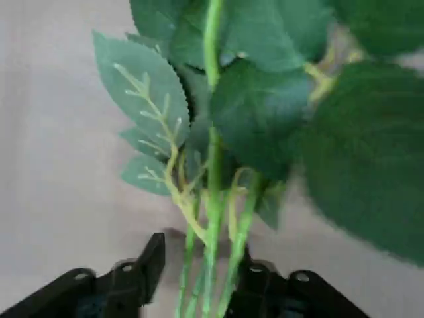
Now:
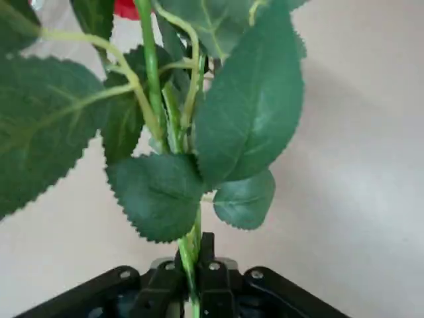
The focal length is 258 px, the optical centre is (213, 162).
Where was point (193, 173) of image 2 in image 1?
moved
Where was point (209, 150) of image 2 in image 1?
moved
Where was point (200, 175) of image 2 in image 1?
moved
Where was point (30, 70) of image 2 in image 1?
moved
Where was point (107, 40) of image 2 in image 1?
moved
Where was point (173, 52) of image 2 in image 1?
moved
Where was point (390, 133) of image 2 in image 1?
out of view
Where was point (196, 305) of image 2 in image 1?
moved
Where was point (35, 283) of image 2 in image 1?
out of view
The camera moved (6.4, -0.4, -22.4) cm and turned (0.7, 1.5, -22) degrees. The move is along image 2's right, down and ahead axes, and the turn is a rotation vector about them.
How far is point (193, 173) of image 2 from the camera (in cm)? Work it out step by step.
In image 1: it moved, so can't triangulate
Depth by eye: about 8.3 cm
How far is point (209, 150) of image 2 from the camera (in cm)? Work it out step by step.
In image 1: it moved, so can't triangulate
Depth by eye: about 7.7 cm
